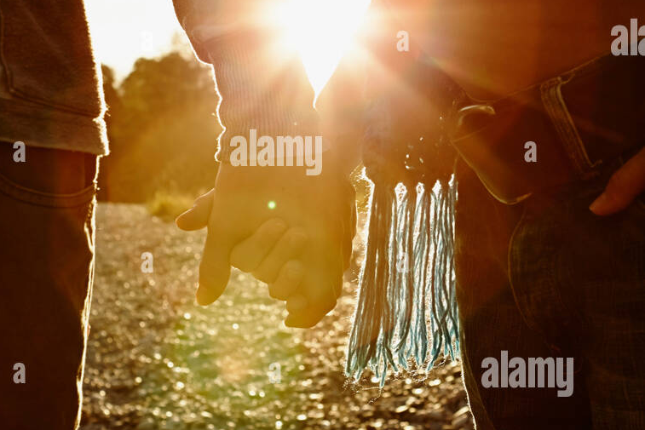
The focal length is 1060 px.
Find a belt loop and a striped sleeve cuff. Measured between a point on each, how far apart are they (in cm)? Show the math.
Belt loop: pixel (566, 125), depth ≈ 84.1 cm
Striped sleeve cuff: pixel (260, 92), depth ≈ 88.1 cm
Difference in the image plane ≈ 24.5 cm
Depth difference = 88.1 - 84.1 = 4.0 cm
Total distance = √(difference in the image plane² + depth difference²) = √(24.5² + 4.0²) = 24.8 cm
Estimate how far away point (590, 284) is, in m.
0.84
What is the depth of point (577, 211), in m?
0.85
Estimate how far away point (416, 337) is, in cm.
121.6
